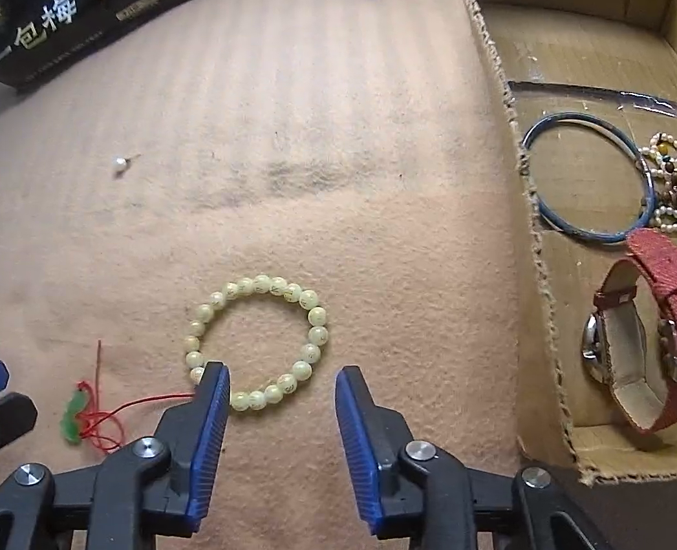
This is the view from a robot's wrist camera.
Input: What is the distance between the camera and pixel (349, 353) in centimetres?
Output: 16 cm.
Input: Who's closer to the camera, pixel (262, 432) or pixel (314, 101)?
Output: Pixel (262, 432).
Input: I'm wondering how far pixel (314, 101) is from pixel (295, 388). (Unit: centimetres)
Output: 15 cm.
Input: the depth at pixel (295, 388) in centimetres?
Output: 15 cm.
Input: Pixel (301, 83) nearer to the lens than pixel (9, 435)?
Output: No.
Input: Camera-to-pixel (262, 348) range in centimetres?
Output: 16 cm.
